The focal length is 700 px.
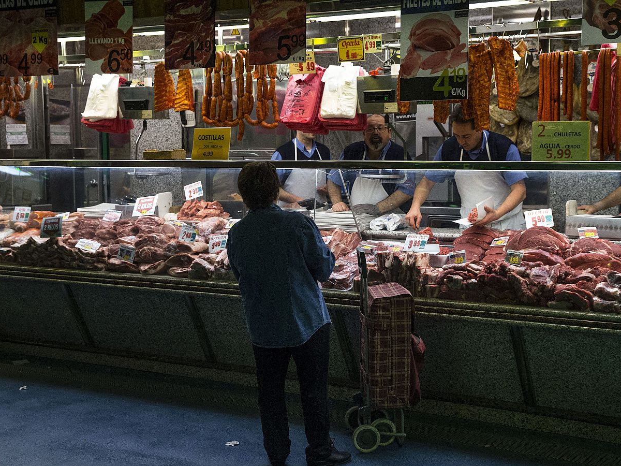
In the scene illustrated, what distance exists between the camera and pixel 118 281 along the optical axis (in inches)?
196

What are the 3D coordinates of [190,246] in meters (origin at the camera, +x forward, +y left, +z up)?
(5.02, 0.85, -0.09)

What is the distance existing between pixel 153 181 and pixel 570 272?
10.5 ft

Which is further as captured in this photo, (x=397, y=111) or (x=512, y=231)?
(x=397, y=111)

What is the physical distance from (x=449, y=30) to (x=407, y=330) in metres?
1.84

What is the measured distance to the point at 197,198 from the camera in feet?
18.4

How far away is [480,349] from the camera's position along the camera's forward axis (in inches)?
162

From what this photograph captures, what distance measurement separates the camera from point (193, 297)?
4.87 meters

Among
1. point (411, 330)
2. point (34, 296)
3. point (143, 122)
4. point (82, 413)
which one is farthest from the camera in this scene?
point (143, 122)

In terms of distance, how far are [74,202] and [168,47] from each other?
1.64 metres

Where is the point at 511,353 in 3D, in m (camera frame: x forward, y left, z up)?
(4.03, -1.16, -0.70)

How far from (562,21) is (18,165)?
167 inches

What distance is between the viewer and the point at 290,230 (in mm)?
3635

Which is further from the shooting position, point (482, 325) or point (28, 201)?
point (28, 201)

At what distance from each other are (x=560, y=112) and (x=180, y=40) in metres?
3.46

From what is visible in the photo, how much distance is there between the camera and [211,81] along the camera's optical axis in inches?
232

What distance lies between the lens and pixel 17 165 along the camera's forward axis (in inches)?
224

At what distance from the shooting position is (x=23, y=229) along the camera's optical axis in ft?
19.4

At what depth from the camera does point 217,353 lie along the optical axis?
5094 mm

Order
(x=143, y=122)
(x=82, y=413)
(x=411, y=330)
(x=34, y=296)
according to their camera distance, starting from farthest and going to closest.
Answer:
(x=143, y=122) > (x=34, y=296) > (x=82, y=413) > (x=411, y=330)

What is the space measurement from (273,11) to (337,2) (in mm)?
453

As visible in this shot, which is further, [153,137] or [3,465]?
[153,137]

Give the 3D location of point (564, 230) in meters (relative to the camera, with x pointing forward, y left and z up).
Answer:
(4.47, -1.63, 0.02)
